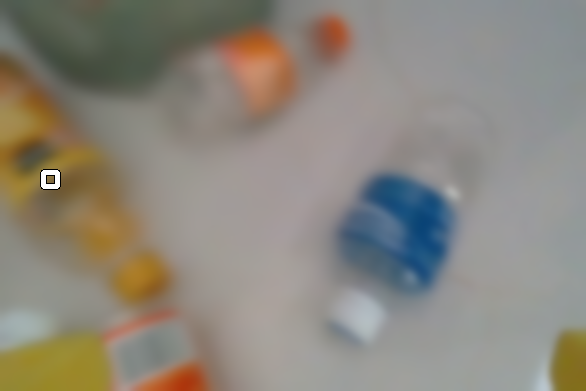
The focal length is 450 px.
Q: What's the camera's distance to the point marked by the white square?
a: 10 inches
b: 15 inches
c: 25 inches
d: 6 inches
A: a
